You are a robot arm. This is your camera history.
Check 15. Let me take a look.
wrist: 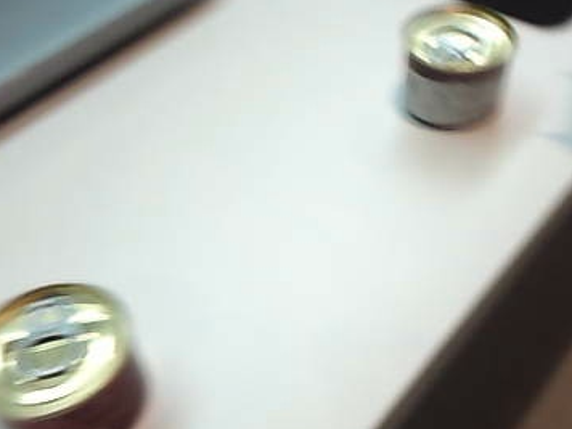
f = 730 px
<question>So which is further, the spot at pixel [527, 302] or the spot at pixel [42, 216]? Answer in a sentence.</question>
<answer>From the camera's viewpoint, the farther of the spot at pixel [527, 302] and the spot at pixel [42, 216] is the spot at pixel [527, 302].</answer>
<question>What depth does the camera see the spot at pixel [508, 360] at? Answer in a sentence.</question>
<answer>From the lens, the spot at pixel [508, 360] is about 0.997 meters away.</answer>
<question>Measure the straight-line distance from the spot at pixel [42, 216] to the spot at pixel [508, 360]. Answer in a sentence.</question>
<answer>The spot at pixel [42, 216] and the spot at pixel [508, 360] sit about 0.805 meters from each other.</answer>
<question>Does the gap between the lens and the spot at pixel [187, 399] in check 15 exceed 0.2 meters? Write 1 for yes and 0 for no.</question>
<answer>1</answer>
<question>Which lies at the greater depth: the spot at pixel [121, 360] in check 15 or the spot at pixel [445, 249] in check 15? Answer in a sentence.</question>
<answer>Of the spot at pixel [121, 360] in check 15 and the spot at pixel [445, 249] in check 15, the camera is farther from the spot at pixel [445, 249] in check 15.</answer>
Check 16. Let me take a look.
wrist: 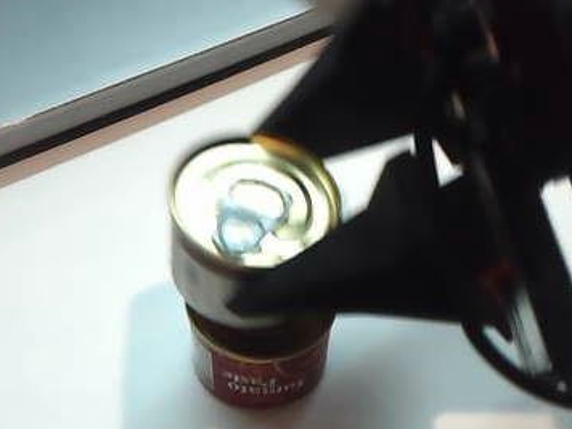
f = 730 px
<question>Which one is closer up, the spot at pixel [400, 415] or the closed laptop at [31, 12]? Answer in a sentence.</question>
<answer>From the camera's viewpoint, the closer of the spot at pixel [400, 415] and the closed laptop at [31, 12] is the spot at pixel [400, 415].</answer>
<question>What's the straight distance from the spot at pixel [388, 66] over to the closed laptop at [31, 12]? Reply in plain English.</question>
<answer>Straight-line distance, the spot at pixel [388, 66] to the closed laptop at [31, 12]: 0.231 meters.</answer>
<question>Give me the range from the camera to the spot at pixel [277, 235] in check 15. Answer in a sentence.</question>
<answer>The spot at pixel [277, 235] in check 15 sits 0.324 meters from the camera.</answer>
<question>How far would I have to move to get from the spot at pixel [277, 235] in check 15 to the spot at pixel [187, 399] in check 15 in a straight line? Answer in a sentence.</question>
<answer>The real-world distance between the spot at pixel [277, 235] in check 15 and the spot at pixel [187, 399] in check 15 is approximately 0.087 meters.</answer>
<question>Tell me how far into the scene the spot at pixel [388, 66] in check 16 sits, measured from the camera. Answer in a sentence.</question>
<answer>The depth of the spot at pixel [388, 66] in check 16 is 0.235 meters.</answer>
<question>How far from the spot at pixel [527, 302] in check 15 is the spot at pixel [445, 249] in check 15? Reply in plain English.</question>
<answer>Straight-line distance, the spot at pixel [445, 249] in check 15 to the spot at pixel [527, 302] in check 15: 0.817 meters.</answer>
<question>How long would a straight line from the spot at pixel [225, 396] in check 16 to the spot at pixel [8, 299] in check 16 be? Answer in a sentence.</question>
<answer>Taking depth into account, the spot at pixel [225, 396] in check 16 and the spot at pixel [8, 299] in check 16 are 0.097 meters apart.</answer>
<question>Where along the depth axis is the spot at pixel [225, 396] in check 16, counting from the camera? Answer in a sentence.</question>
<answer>The range from the camera to the spot at pixel [225, 396] in check 16 is 0.263 meters.</answer>
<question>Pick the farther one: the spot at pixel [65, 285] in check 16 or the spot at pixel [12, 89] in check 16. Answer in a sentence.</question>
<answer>From the camera's viewpoint, the farther of the spot at pixel [65, 285] in check 16 and the spot at pixel [12, 89] in check 16 is the spot at pixel [12, 89] in check 16.</answer>
